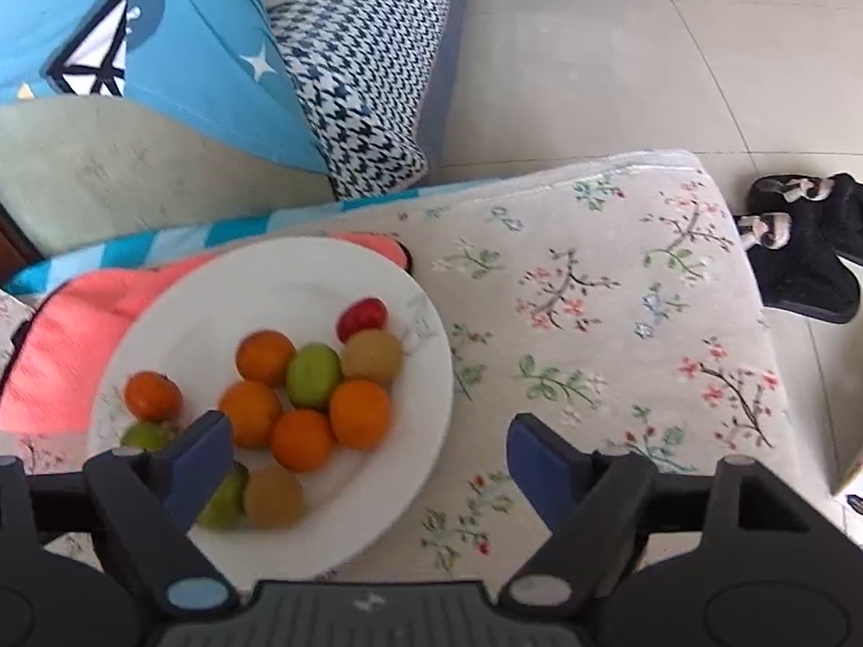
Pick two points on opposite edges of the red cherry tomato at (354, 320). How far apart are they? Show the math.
Real size ≈ 2.7 cm
Endpoints: (336, 328), (385, 308)
Apparent size = √((385 − 336)² + (328 − 308)²) = 53 px
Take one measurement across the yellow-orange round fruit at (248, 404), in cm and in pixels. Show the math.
Real size ≈ 3.2 cm
Endpoints: (238, 382), (267, 444)
Apparent size = √((267 − 238)² + (444 − 382)²) = 68 px
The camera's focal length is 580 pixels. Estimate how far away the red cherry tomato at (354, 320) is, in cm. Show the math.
Distance = focal length × real size ÷ apparent size = 580 × 2.7 ÷ 53 = 29.5 cm
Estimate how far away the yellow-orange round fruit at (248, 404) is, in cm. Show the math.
Distance = focal length × real size ÷ apparent size = 580 × 3.2 ÷ 68 = 27.3 cm
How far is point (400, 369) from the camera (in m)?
0.28
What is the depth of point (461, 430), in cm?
26.6
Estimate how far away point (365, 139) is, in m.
0.51
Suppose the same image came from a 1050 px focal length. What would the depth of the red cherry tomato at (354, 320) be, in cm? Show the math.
Distance = focal length × real size ÷ apparent size = 1050 × 2.7 ÷ 53 = 53.5 cm
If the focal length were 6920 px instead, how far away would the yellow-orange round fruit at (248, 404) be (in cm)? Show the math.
Distance = focal length × real size ÷ apparent size = 6920 × 3.2 ÷ 68 = 325.6 cm
